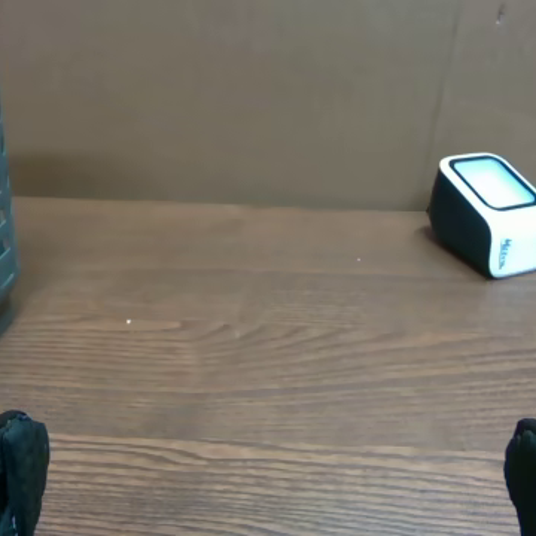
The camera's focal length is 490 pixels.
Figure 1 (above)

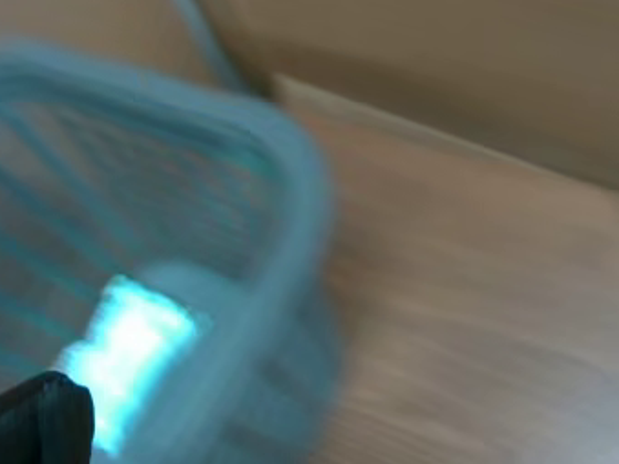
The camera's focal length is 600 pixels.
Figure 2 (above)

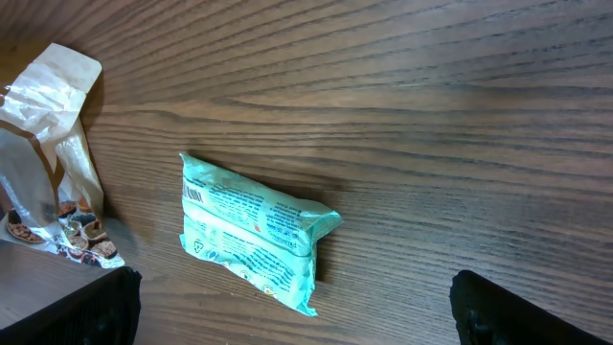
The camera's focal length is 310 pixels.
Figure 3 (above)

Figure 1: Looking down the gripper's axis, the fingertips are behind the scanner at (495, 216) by 36.0 centimeters.
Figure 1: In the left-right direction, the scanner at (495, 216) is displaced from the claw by 21.0 centimeters to the right.
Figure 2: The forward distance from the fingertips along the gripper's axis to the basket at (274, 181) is 25.2 centimeters.
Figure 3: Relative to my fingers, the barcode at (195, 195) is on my left.
